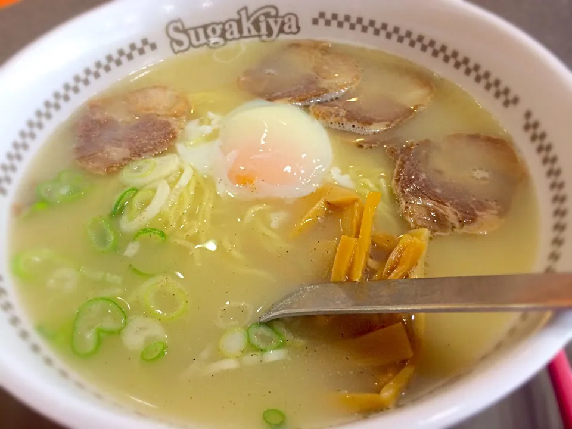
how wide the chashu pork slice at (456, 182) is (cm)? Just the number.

4.4

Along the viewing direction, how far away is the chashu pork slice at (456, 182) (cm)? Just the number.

23.3

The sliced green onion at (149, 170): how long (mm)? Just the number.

21

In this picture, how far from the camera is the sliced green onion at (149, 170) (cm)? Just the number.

24.1

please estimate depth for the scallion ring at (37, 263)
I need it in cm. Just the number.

22.2

